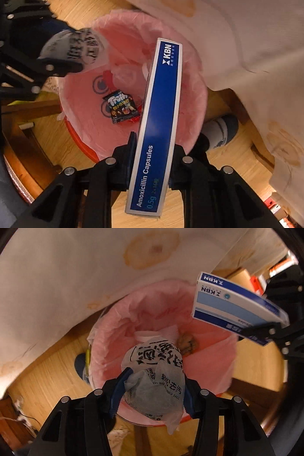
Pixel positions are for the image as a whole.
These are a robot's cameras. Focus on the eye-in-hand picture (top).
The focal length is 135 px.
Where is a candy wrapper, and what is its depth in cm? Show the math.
Pixel: (121, 108)
Opposite edges: (115, 91), (126, 119)
Span in the image = √((126 − 115)² + (119 − 91)²) = 30 px
True span ≈ 8.5 cm
Distance = focal length × true span / span in the image = 135 × 8.5 / 30 = 38.2 cm
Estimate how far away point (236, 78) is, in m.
0.108
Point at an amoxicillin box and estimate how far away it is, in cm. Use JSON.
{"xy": [159, 123], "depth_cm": 7.8}
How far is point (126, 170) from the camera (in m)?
0.071
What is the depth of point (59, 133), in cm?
62.9
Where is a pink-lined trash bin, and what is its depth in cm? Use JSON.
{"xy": [194, 110], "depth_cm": 19.4}
